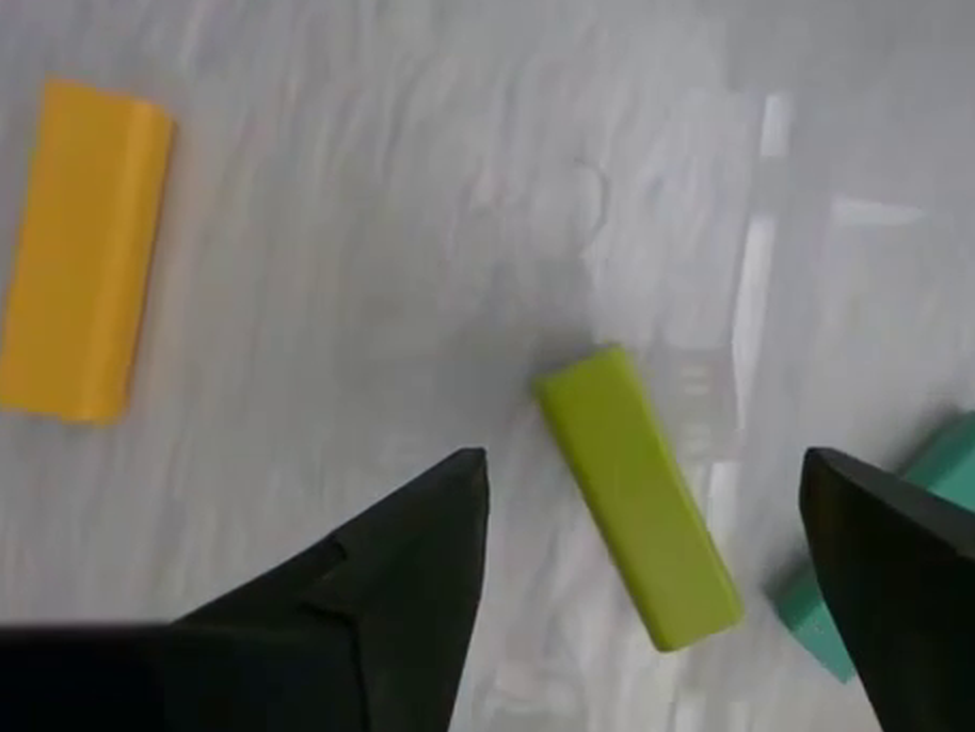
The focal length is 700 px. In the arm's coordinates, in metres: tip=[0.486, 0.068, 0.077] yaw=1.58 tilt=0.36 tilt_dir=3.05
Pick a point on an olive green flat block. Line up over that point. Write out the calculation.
Olive green flat block: at (636, 494)
Spot straight below the gripper: (602, 445)
Offset right in the image ≈ 0.009 m
Offset up in the image ≈ -0.012 m
Image right, in the arm's axes = (cos(yaw), sin(yaw)) = (cos(1.58), sin(1.58)) = (-0.009, 1.000)
Image up, in the arm's axes = (-sin(yaw), cos(yaw)) = (-1.000, -0.009)
Move = offset right · image right + offset up · image up = 0.009 · (-0.009, 1.000) + (-0.012) · (-1.000, -0.009) = (0.012, 0.009) m
Target = tip + move = (0.486, 0.068) + (0.012, 0.009) = (0.498, 0.077) m
Length of the move = √(0.012² + 0.009²) = 0.015 m
Lined up before moving (within 0.02 m)? 0.015 < 0.02, so yes
